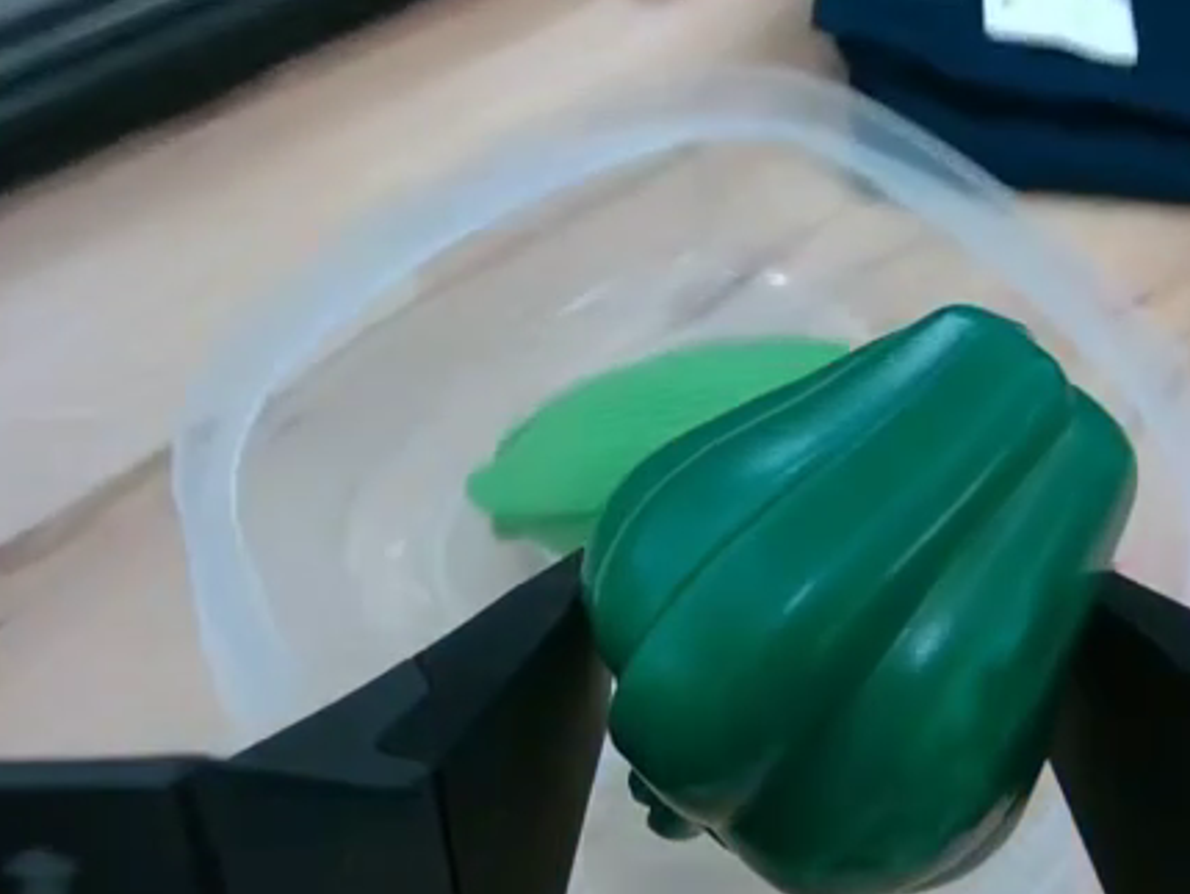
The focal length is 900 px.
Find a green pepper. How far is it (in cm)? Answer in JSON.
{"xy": [848, 552], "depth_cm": 7.5}
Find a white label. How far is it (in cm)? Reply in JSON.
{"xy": [1064, 12], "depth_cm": 28.7}
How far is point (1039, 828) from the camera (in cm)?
17.7
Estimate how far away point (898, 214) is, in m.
0.25
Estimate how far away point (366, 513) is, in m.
0.20
